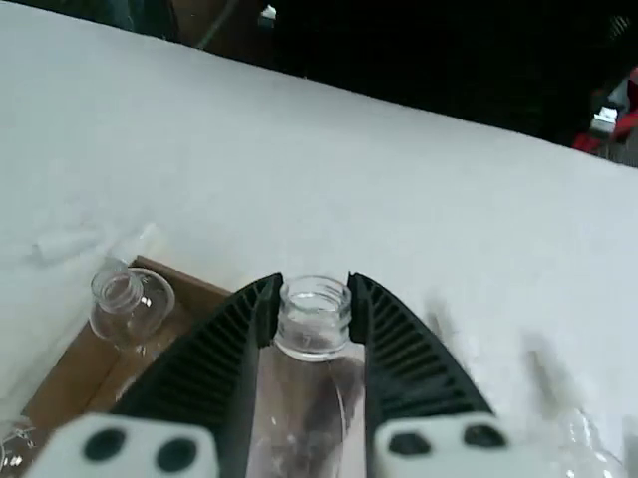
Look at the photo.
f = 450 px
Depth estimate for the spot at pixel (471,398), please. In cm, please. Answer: 8.7 cm.
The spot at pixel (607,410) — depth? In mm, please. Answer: 296 mm.
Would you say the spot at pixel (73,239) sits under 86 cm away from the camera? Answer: Yes.
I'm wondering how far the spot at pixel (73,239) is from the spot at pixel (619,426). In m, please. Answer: 0.413 m.
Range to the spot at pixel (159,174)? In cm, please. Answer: 39.2 cm.
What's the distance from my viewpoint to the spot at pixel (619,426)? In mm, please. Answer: 291 mm.
